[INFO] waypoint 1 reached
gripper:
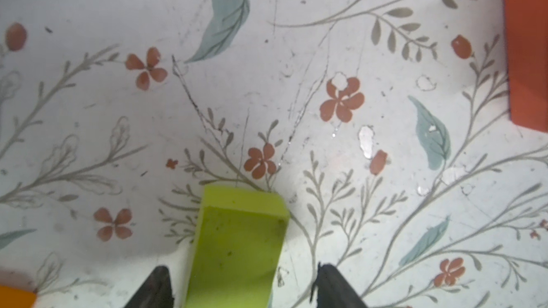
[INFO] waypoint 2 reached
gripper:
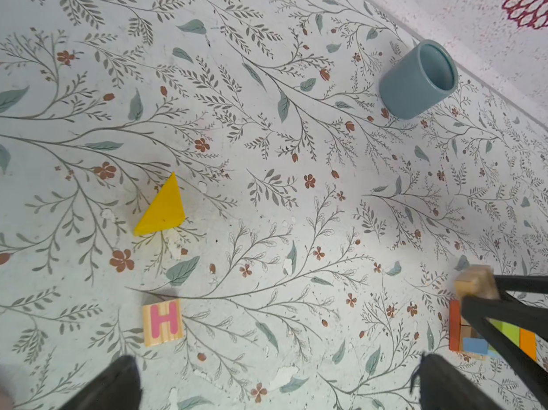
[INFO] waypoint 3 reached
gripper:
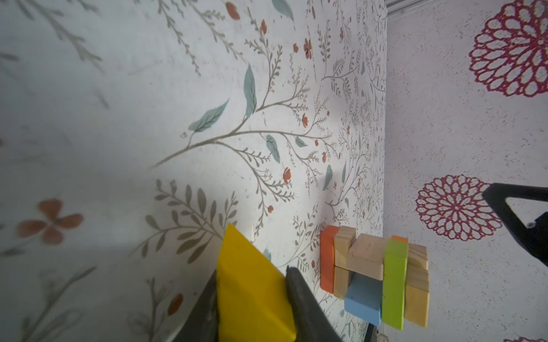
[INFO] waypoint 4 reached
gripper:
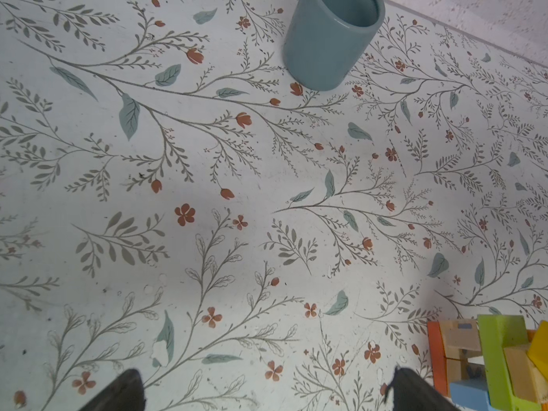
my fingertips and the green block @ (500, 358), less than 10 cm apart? no
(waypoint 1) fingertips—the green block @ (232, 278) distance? Distance from the claw tips to the green block @ (232, 278) is estimated at 0.5 cm.
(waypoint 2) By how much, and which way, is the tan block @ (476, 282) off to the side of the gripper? Compared with the fingertips, the tan block @ (476, 282) sits off to the side by 14.1 cm right.
